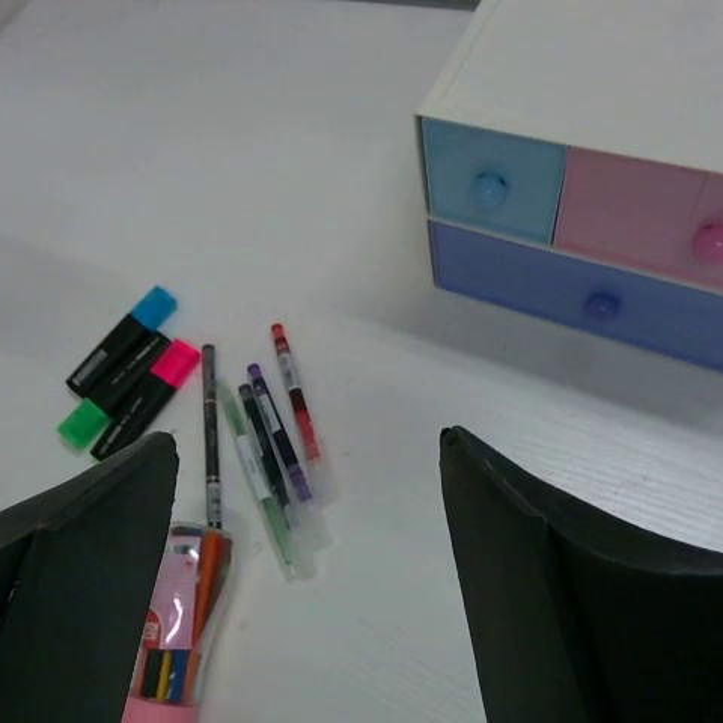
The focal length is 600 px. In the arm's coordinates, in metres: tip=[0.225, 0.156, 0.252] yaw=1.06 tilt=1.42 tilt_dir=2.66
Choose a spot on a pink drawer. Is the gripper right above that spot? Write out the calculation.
Pink drawer: pixel (705, 229)
Spot straight below the gripper: (407, 599)
Error right in the picture ≈ 0.163 m
Error up in the picture ≈ 0.131 m
Picture right, in the arm's axes = (cos(yaw), sin(yaw)) = (cos(1.06), sin(1.06)) = (0.489, 0.872)
Picture up, in the arm's axes = (-sin(yaw), cos(yaw)) = (-0.872, 0.489)
Move = error right × picture right + error up × picture up = 0.163 × (0.489, 0.872) + 0.131 × (-0.872, 0.489) = (-0.035, 0.206) m
Target = tip + move = (0.225, 0.156) + (-0.035, 0.206) = (0.190, 0.362) m
Distance to move = √((-0.035)² + 0.206²) = 0.209 m
Lined up (within 0.02 m)? 0.209 ≥ 0.02, so no
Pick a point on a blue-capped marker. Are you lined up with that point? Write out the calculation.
Blue-capped marker: pixel (136, 330)
Spot straight below the gripper: (407, 599)
Error right in the picture ≈ -0.190 m
Error up in the picture ≈ 0.201 m
Picture right, in the arm's axes = (cos(yaw), sin(yaw)) = (cos(1.06), sin(1.06)) = (0.489, 0.872)
Picture up, in the arm's axes = (-sin(yaw), cos(yaw)) = (-0.872, 0.489)
Move = error right × picture right + error up × picture up = -0.190 × (0.489, 0.872) + 0.201 × (-0.872, 0.489) = (-0.268, -0.067) m
Target = tip + move = (0.225, 0.156) + (-0.268, -0.067) = (-0.043, 0.089) m
Distance to move = √((-0.268)² + (-0.067)²) = 0.276 m
Lined up (within 0.02 m)? 0.276 ≥ 0.02, so no
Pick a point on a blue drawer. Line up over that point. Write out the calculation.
Blue drawer: pixel (494, 181)
Spot straight below the gripper: (407, 599)
Error right in the picture ≈ 0.076 m
Error up in the picture ≈ 0.182 m
Picture right, in the arm's axes = (cos(yaw), sin(yaw)) = (cos(1.06), sin(1.06)) = (0.489, 0.872)
Picture up, in the arm's axes = (-sin(yaw), cos(yaw)) = (-0.872, 0.489)
Move = error right × picture right + error up × picture up = 0.076 × (0.489, 0.872) + 0.182 × (-0.872, 0.489) = (-0.122, 0.155) m
Target = tip + move = (0.225, 0.156) + (-0.122, 0.155) = (0.103, 0.311) m
Distance to move = √((-0.122)² + 0.155²) = 0.197 m
Already lined up (within 0.02 m)? 0.197 ≥ 0.02, so no
